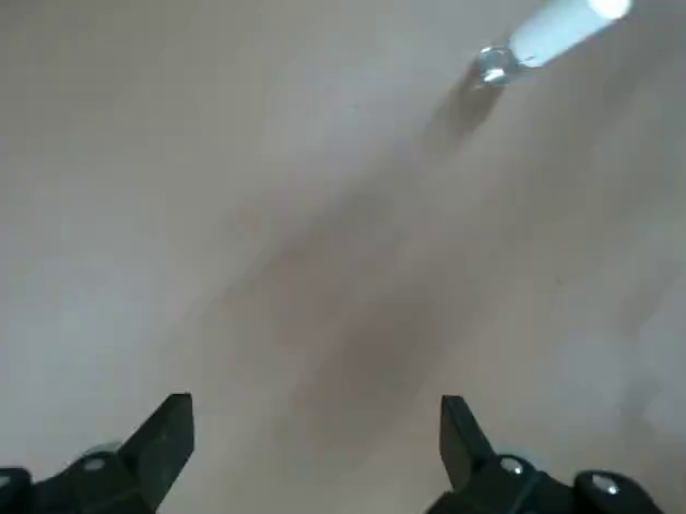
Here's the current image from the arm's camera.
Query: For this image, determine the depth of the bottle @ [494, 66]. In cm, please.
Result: Roughly 57.6 centimetres
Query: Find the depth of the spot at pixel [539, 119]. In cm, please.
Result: Roughly 65.0 centimetres
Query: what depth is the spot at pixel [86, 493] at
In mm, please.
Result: Roughly 86 millimetres
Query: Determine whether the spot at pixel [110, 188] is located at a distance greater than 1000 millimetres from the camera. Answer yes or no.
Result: No
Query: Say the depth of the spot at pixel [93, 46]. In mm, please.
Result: Roughly 442 millimetres
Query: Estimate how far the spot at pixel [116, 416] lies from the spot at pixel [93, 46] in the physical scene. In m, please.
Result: Roughly 0.384 metres
